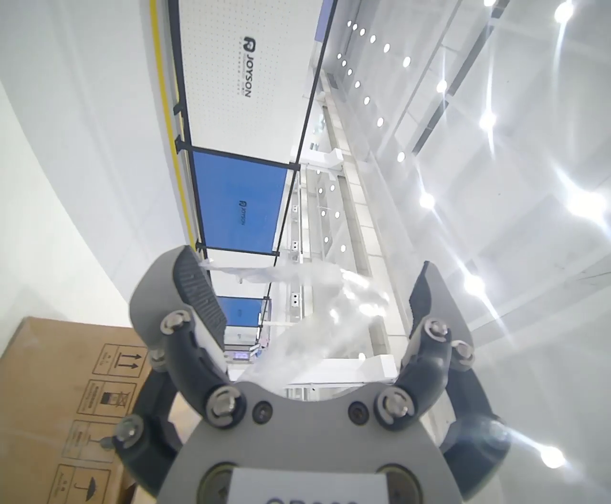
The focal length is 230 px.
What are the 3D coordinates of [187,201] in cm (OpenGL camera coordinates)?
(-140.3, 57.4, -254.5)

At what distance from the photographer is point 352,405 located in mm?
61

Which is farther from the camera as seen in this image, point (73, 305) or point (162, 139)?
point (162, 139)

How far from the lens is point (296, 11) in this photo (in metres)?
1.441

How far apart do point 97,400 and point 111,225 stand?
1.542 m

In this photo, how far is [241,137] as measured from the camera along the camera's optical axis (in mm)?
2096

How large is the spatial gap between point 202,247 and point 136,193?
1.727m

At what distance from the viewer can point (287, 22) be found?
4.880ft

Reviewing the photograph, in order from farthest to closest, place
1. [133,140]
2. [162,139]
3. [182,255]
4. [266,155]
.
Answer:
[266,155] > [162,139] > [133,140] > [182,255]

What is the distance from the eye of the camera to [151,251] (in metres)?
1.881

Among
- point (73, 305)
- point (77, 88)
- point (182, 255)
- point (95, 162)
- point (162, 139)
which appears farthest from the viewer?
point (162, 139)

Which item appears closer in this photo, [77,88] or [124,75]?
[77,88]

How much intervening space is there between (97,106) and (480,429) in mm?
1700

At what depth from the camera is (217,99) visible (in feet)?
6.019

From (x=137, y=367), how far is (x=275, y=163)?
2351mm

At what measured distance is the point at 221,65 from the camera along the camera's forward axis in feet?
5.436

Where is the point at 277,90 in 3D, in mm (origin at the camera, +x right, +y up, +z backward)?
(-281, 1326, -1826)

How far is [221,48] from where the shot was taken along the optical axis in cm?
157.2

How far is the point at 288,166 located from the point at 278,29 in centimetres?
109.0

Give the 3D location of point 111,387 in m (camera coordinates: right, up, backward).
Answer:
(-0.206, -0.139, -0.219)

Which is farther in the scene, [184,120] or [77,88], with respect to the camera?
[184,120]

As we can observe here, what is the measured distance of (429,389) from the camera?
0.065m

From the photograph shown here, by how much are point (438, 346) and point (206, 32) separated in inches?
88.76
